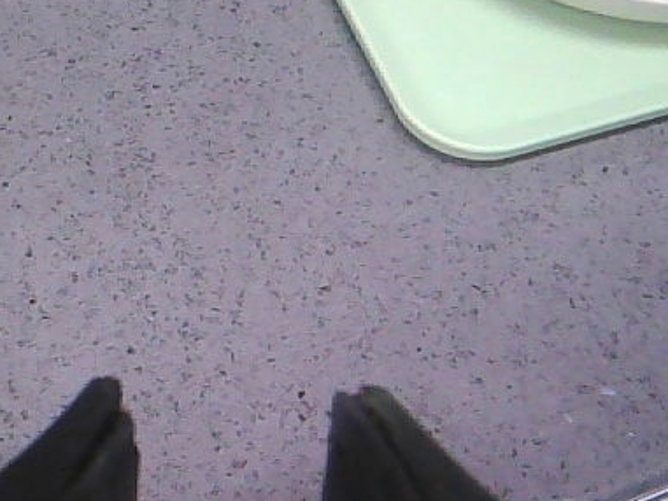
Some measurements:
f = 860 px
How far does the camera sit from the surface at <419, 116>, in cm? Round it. 35
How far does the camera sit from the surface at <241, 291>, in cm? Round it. 31
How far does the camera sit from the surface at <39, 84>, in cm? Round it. 34
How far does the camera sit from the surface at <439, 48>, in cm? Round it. 37
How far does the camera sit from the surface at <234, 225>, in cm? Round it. 32
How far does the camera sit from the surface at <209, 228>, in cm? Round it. 32
